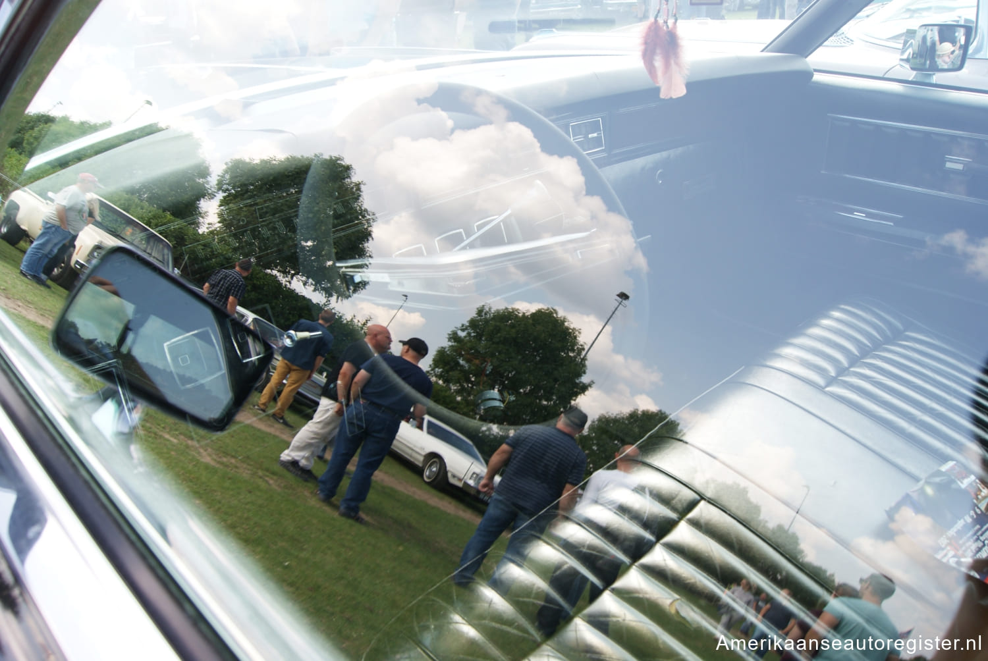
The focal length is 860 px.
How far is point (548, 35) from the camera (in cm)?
114.3
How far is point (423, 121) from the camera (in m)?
1.11
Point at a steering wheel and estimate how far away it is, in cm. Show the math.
Pixel: (497, 212)
Opposite edges: (313, 168), (622, 203)
Apparent size = √((622 - 313)² + (203 - 168)²) = 311 px
Actual size ≈ 37.0 cm
Depth = focal length · actual size / apparent size = 860 · 37.0 / 311 = 102.3 cm
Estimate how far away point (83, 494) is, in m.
1.24
